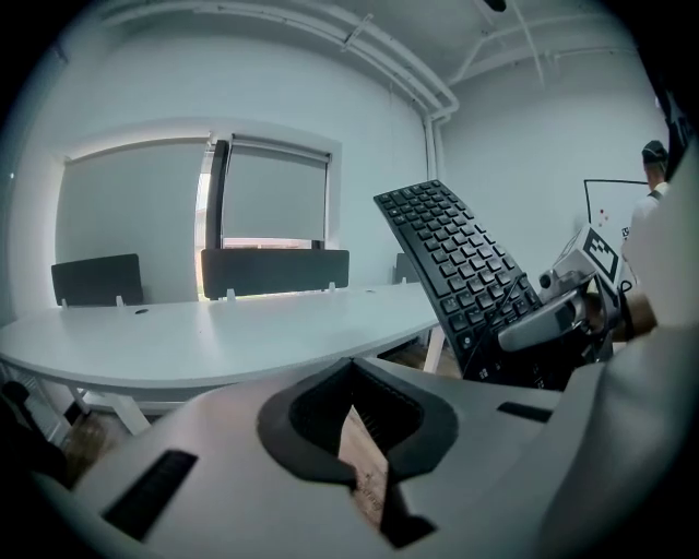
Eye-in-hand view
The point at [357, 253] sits 44 inches from the camera.
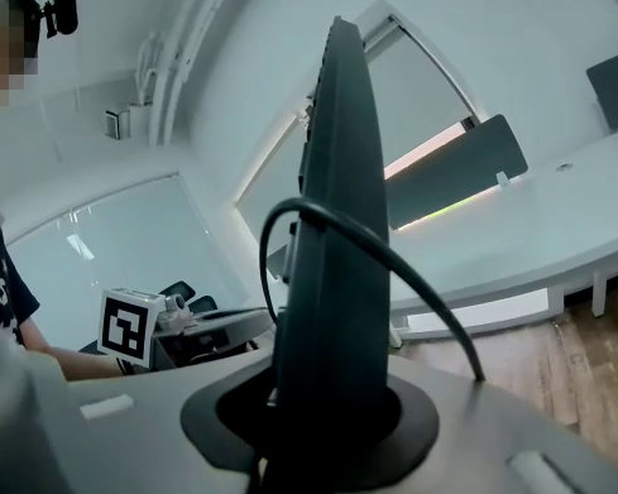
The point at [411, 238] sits 31 inches from the camera.
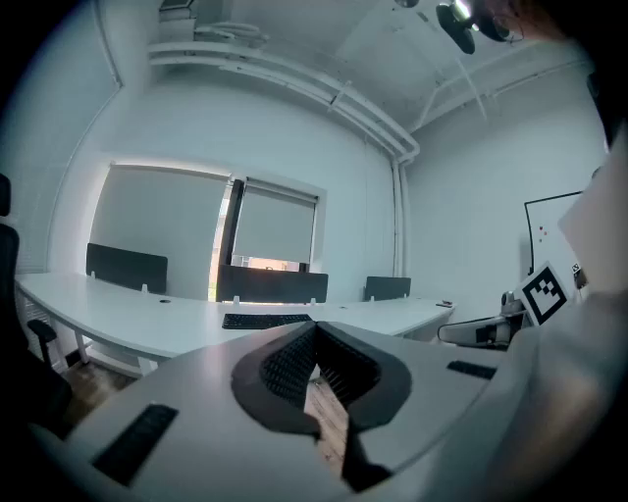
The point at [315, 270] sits 51 inches from the camera.
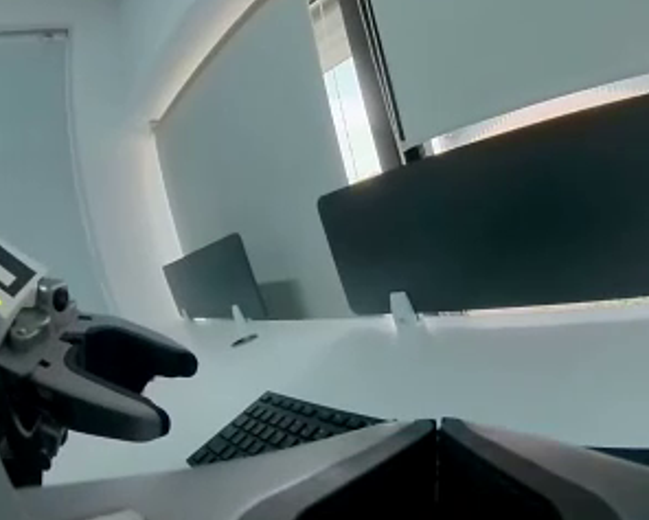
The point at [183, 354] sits 11 inches from the camera.
